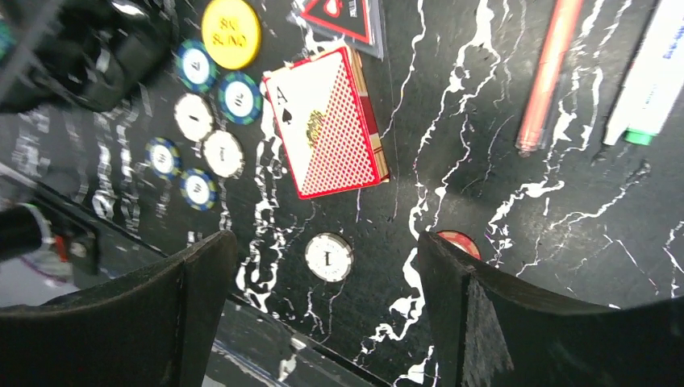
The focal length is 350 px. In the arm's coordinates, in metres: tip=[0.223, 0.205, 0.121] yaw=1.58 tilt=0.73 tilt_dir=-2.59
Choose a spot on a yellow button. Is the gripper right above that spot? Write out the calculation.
Yellow button: at (231, 27)
Going straight down, the gripper lands at: (396, 184)
Gap right in the picture ≈ -0.128 m
Gap up in the picture ≈ 0.110 m
Picture right, in the arm's axes = (cos(yaw), sin(yaw)) = (cos(1.58), sin(1.58)) = (-0.009, 1.000)
Picture up, in the arm's axes = (-sin(yaw), cos(yaw)) = (-1.000, -0.009)
Move = gap right × picture right + gap up × picture up = -0.128 × (-0.009, 1.000) + 0.110 × (-1.000, -0.009) = (-0.109, -0.129) m
New position = tip + move = (0.223, 0.205) + (-0.109, -0.129) = (0.114, 0.076) m
Distance to move = √((-0.109)² + (-0.129)²) = 0.169 m
Lined up (within 0.02 m)? 0.169 ≥ 0.02, so no
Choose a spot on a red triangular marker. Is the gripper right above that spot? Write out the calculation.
Red triangular marker: at (345, 23)
Going straight down, the gripper lands at: (396, 184)
Gap right in the picture ≈ -0.036 m
Gap up in the picture ≈ 0.105 m
Picture right, in the arm's axes = (cos(yaw), sin(yaw)) = (cos(1.58), sin(1.58)) = (-0.009, 1.000)
Picture up, in the arm's axes = (-sin(yaw), cos(yaw)) = (-1.000, -0.009)
Move = gap right × picture right + gap up × picture up = -0.036 × (-0.009, 1.000) + 0.105 × (-1.000, -0.009) = (-0.105, -0.037) m
New position = tip + move = (0.223, 0.205) + (-0.105, -0.037) = (0.118, 0.168) m
Distance to move = √((-0.105)² + (-0.037)²) = 0.111 m
Lined up (within 0.02 m)? 0.111 ≥ 0.02, so no
